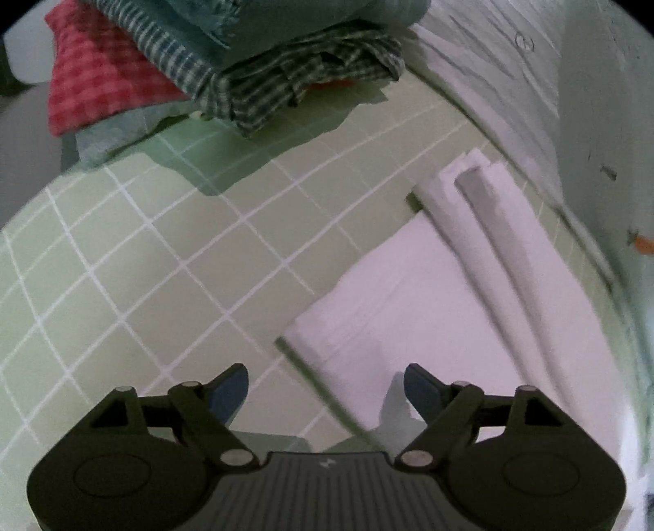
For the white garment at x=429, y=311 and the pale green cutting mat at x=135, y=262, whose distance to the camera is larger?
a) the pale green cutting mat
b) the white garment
b
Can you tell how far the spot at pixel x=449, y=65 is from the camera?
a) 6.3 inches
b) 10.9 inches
b
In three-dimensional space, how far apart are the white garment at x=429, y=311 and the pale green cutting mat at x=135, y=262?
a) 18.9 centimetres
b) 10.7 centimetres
a
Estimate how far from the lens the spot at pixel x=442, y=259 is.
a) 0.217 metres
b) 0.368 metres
a
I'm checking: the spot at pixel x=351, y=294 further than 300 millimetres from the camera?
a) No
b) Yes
a
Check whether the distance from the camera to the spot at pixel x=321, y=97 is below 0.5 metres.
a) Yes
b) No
a
